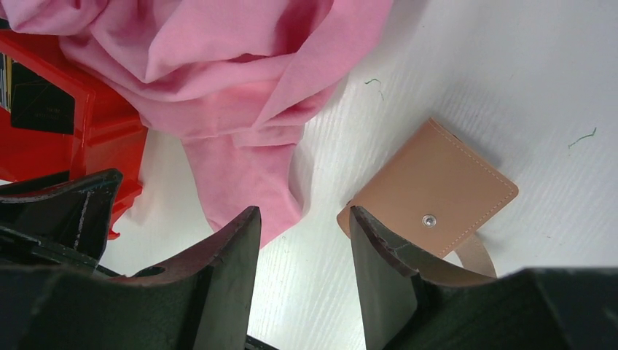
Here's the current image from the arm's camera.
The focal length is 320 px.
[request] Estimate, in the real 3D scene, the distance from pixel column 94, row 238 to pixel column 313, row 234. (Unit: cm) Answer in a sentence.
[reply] The 3D distance between pixel column 94, row 238 and pixel column 313, row 234 comes to 17.2 cm.
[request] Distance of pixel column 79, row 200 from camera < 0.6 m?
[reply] Yes.
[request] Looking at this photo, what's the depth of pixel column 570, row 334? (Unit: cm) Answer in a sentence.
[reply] The depth of pixel column 570, row 334 is 3.0 cm.
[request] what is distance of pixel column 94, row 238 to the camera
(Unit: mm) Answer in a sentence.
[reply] Pixel column 94, row 238 lies at roughly 234 mm from the camera.
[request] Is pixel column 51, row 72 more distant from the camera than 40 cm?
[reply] No.
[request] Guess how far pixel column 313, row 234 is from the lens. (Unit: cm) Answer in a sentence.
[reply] Pixel column 313, row 234 has a depth from the camera of 28.4 cm.
